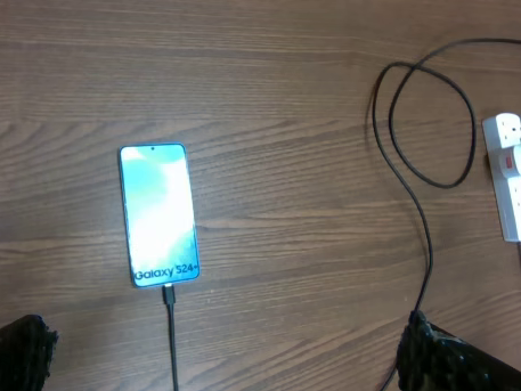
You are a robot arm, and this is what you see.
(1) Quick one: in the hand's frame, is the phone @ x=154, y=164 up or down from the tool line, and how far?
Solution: down 6.9 cm
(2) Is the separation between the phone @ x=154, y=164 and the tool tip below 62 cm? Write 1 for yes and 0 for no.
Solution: 1
